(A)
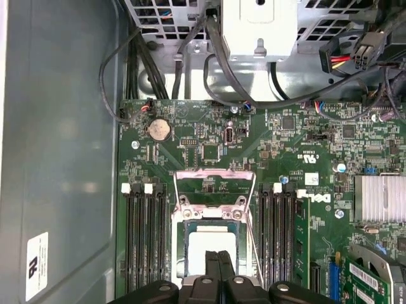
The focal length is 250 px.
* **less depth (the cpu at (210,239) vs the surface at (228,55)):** the surface at (228,55)
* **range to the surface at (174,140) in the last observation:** 9.5 inches
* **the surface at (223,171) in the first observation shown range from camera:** 9.2 inches
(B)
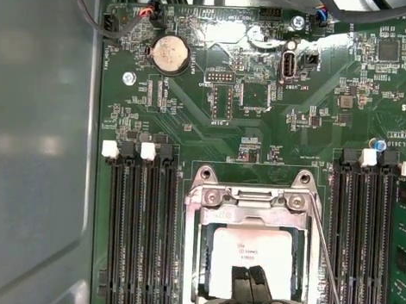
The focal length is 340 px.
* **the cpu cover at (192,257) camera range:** 7.7 inches
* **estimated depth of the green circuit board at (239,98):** 7.5 inches
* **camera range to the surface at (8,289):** 5.3 inches
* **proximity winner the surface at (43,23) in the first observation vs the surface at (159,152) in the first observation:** the surface at (43,23) in the first observation
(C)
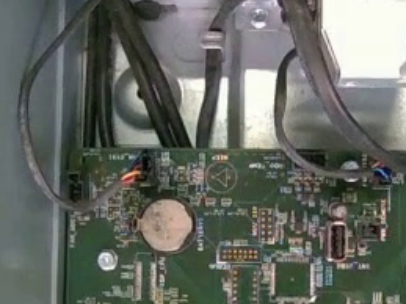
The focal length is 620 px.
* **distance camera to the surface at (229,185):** 9.6 inches
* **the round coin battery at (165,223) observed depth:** 9.4 inches
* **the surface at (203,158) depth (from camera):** 9.7 inches
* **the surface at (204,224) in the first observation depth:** 9.1 inches
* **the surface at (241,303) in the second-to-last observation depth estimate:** 4.5 inches
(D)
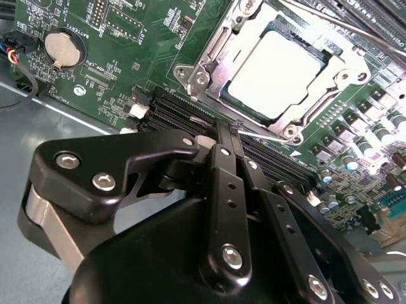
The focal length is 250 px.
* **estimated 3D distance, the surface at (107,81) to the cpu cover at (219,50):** 3.0 inches
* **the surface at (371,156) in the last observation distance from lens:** 7.3 inches
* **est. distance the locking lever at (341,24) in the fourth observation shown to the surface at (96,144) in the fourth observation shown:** 5.4 inches
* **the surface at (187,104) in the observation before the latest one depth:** 10.5 inches
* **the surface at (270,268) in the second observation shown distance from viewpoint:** 7.2 inches
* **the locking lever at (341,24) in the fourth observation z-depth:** 5.2 inches
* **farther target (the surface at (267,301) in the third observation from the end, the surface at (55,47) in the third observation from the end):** the surface at (55,47) in the third observation from the end
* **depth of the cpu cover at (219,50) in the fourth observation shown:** 5.5 inches
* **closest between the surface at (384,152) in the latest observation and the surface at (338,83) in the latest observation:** the surface at (338,83) in the latest observation
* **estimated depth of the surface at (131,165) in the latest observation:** 3.4 inches
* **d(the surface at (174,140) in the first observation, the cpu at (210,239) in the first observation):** 3.9 inches
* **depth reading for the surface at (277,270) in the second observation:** 7.2 inches
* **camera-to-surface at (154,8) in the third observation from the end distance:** 7.0 inches
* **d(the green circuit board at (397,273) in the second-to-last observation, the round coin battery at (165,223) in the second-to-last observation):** 3.6 inches
